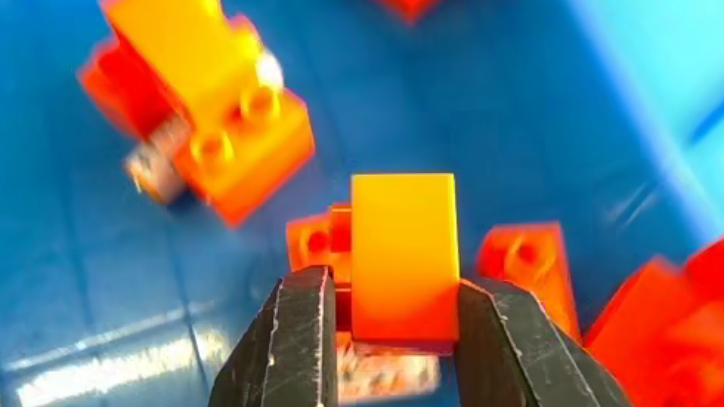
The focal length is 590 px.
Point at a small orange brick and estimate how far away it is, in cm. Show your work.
Position in the image: (404, 259)
Endpoints: (405, 173), (405, 348)
Span in pixels = 348 − 173 = 175 px
Real span ≈ 3.1 cm
Depth = focal length × real span / span in pixels = 590 × 3.1 / 175 = 10.5 cm
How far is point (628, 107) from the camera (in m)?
0.153
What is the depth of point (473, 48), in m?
0.165
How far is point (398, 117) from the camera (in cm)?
15.9
